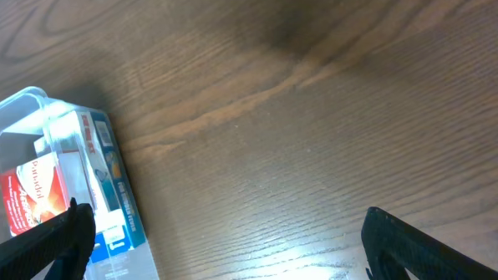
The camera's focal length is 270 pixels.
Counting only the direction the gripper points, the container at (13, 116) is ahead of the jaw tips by 19.9 centimetres.
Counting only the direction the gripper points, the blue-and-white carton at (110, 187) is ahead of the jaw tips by 17.2 centimetres.
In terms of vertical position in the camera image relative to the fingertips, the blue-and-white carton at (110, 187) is further up.
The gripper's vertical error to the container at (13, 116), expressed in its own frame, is 3.9 centimetres down.
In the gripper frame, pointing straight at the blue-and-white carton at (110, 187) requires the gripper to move down.
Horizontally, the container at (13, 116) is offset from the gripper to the left.
